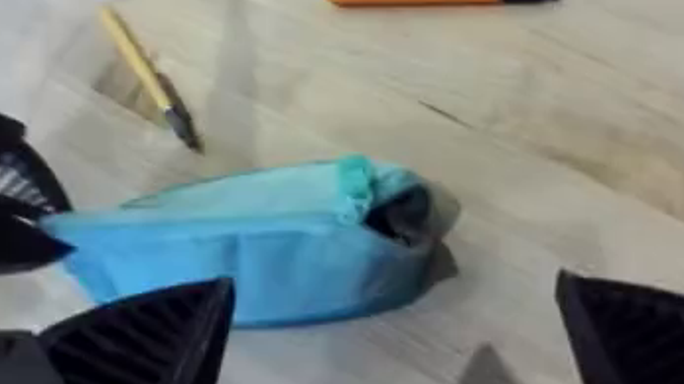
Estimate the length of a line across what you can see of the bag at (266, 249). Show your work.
Physical size ~ 20.4 cm
Endpoints: (79, 280), (429, 224)
Size in pixels = sqrt((429 - 79)**2 + (280 - 224)**2) = 354 px
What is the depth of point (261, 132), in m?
0.46
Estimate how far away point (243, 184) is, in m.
0.38
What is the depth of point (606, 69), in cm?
39.4
